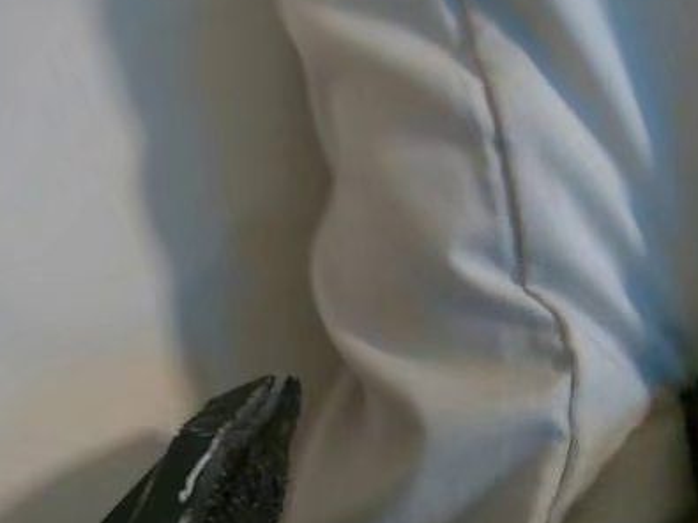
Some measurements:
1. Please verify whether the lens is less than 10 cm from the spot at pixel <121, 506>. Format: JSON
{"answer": true}
